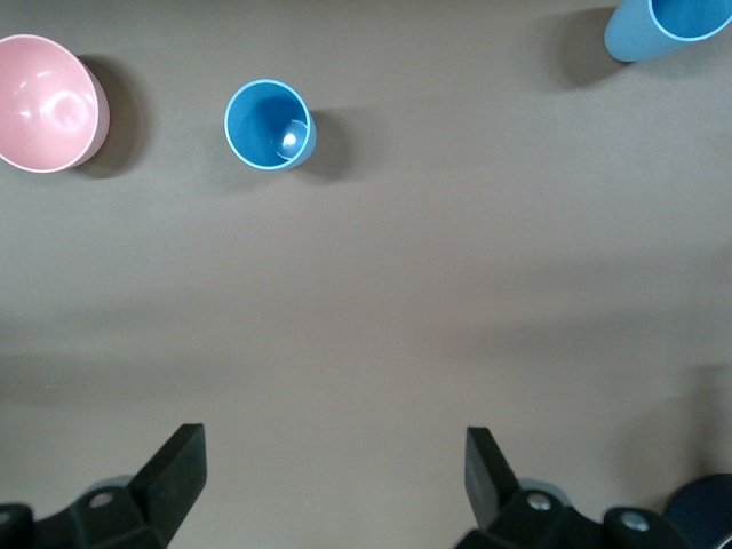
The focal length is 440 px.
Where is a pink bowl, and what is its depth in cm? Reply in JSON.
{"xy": [54, 109], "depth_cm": 49.5}
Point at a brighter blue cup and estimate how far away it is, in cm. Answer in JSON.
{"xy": [268, 120], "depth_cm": 46.8}
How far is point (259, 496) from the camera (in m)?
0.597
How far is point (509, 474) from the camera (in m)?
0.118
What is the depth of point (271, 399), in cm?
56.7
